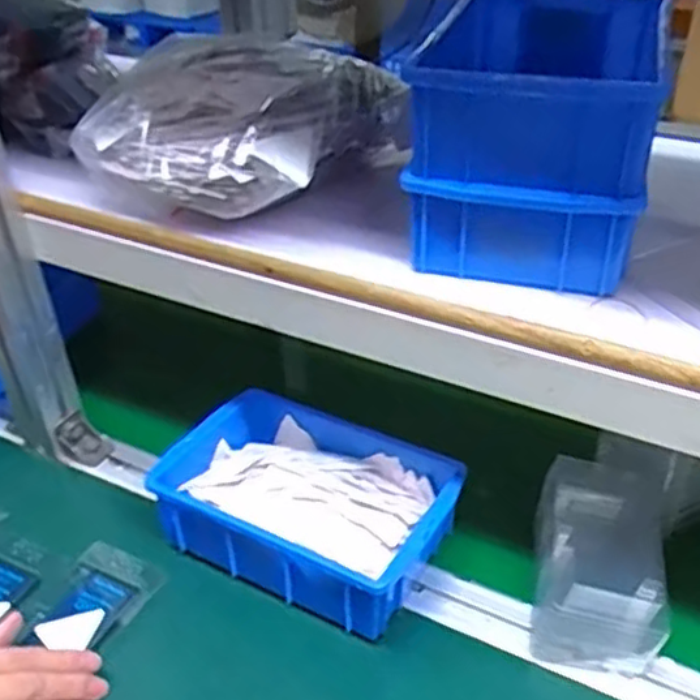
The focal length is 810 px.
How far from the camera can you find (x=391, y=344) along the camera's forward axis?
526 mm

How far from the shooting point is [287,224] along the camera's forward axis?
0.589 m

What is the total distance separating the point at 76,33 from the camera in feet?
2.226

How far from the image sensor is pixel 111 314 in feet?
2.979

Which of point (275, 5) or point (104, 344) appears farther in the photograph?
point (104, 344)

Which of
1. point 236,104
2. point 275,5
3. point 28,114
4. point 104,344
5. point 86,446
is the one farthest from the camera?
point 104,344

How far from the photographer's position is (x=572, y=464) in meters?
0.586

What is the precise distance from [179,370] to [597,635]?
0.671 m

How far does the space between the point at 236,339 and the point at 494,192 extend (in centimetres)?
66.5

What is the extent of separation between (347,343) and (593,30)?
0.274 metres

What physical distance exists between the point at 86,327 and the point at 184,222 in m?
0.397

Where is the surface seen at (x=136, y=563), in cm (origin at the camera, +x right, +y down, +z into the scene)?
(-15.7, 15.7, 60.0)

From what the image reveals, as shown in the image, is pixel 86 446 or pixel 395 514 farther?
pixel 86 446

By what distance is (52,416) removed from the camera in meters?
0.683

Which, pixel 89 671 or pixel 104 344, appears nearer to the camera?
pixel 89 671

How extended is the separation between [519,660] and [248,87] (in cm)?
41.4

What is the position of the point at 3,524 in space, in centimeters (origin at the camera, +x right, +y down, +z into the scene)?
(-27.1, 13.7, 63.9)

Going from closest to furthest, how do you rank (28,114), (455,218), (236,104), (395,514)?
(455,218), (236,104), (395,514), (28,114)

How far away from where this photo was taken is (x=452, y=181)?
456mm

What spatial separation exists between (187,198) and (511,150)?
0.208 meters

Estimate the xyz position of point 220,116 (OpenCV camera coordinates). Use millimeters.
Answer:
(-82, -148, 517)

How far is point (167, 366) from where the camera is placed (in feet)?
3.405

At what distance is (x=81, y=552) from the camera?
2.000ft
